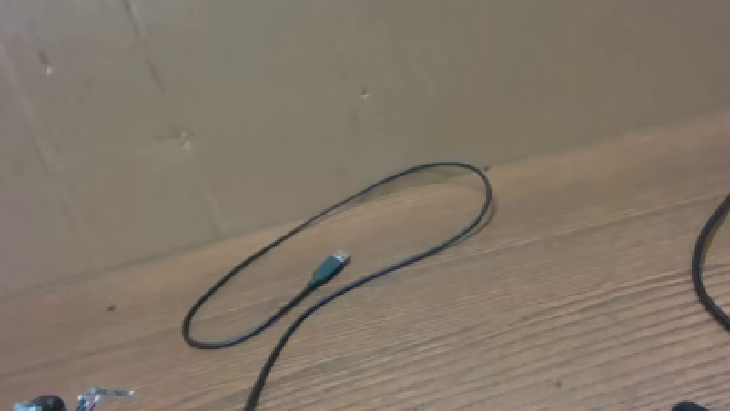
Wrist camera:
- How far does the spot at pixel [432, 333] lie from the point of view of this shot?
- 16.1 inches
- What distance separates the brown cardboard wall seen at [344, 37] from the spot at pixel [432, 333]?
- 12.3 inches
- Which is nearer to the camera, would you say: the brown cardboard wall seen at [344, 37] or the spot at pixel [266, 340]?
- the spot at pixel [266, 340]
- Distance of the spot at pixel [75, 75] from the lens?
- 23.2 inches
- camera to the spot at pixel [605, 80] distance pls
- 23.5 inches
- In this picture, how far from the camera is the spot at pixel [95, 184]?
- 25.0 inches
- Give me the range from the camera to the spot at pixel [536, 122].
- 24.2 inches
